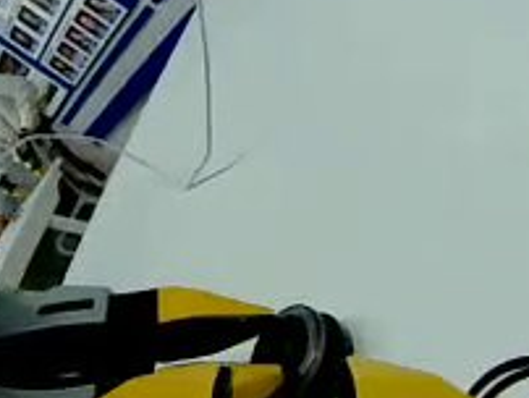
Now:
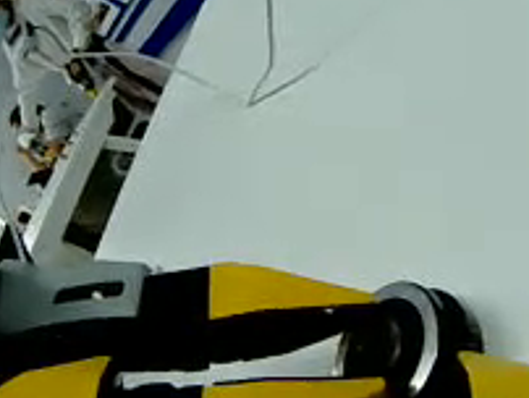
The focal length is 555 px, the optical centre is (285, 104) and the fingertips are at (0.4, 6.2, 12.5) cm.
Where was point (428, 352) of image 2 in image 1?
[312, 350]
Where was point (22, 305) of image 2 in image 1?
[11, 315]
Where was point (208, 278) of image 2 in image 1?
[157, 296]
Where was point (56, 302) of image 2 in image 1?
[40, 313]
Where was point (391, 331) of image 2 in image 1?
[285, 334]
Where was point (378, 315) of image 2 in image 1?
[277, 325]
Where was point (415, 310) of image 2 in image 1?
[303, 322]
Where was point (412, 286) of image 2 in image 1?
[303, 307]
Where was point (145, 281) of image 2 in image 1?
[109, 298]
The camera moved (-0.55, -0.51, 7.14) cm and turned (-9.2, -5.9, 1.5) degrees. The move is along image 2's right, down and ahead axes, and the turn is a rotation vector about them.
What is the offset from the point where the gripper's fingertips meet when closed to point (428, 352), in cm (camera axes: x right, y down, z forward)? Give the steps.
In image 1: (312, 350)
Lens distortion: noticeable, but triangulation still works here
Without the rotation = (312, 350) rotated by (9.2, 5.9, -1.5) degrees = (372, 250)
Disparity in y = 250 − 352 = -102 px
Pixels from centre = 250 − 104 = 146 px
Depth = (focal length × move down − pixels from centre × move ahead) ÷ disparity = (555 × (-0.51) − 146 × 7.14) ÷ (-102) = (-283.05 − 1042.44) ÷ (-102) = -1325.49 ÷ (-102) = 13.0 cm
Right of the camera ≈ 3.7 cm
Down from the camera ≈ 6.4 cm
From the fingertips = (right, down, depth) − fingertips = (3.7, 6.4, 13.0) − (0.4, 6.2, 12.5) = (3.3, 0.2, 0.5) cm
Between the fingers? maybe
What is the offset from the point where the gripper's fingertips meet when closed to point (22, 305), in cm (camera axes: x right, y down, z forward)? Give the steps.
In image 1: (11, 315)
Lens distortion: too large to triangulate
Depth by eye ≈ 16.1 cm
Right of the camera ≈ -8.7 cm
Down from the camera ≈ 6.7 cm
From the fingertips = (right, down, depth) − fingertips = (-8.7, 6.7, 16.1) − (0.4, 6.2, 12.5) = (-9.1, 0.5, 3.6) cm
Between the fingers? no
